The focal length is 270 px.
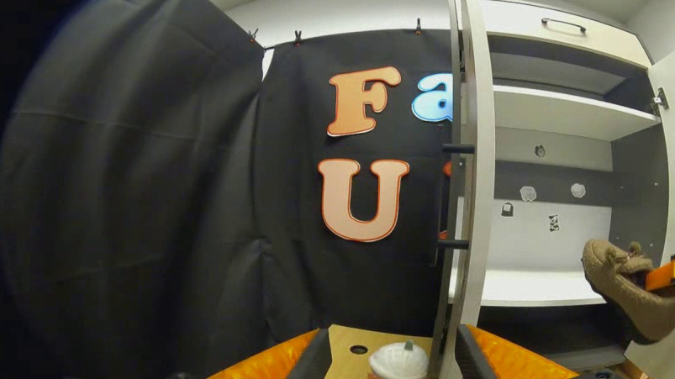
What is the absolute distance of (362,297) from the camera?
0.887m

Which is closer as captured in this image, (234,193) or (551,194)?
(551,194)

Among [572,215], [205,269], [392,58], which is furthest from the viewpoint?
[392,58]

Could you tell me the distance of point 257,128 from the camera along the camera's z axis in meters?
0.998

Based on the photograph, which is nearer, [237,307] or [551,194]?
[551,194]

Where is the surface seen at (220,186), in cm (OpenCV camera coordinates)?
(-38.6, -1.6, 82.7)

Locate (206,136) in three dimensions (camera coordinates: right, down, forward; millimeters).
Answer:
(-424, -194, 776)

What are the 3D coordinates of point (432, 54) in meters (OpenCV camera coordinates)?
(0.345, -0.628, 0.907)

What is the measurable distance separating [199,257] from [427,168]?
31.19 inches

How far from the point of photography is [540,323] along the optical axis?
19.02 inches

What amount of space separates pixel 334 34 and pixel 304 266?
1150mm

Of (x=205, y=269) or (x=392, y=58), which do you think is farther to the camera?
(x=392, y=58)

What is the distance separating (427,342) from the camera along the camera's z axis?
2.125 ft

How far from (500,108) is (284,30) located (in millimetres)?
1287

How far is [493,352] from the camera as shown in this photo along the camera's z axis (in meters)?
0.087

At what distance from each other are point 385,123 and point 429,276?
0.620m

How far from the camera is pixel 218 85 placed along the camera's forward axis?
0.822 metres

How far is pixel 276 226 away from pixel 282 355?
0.876m

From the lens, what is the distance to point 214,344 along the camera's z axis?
675 millimetres

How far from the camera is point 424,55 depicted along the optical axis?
915mm

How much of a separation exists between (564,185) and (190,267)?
1077mm

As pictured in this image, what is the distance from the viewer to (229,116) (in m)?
0.875

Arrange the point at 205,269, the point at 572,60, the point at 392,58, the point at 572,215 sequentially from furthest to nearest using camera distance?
the point at 392,58
the point at 205,269
the point at 572,215
the point at 572,60
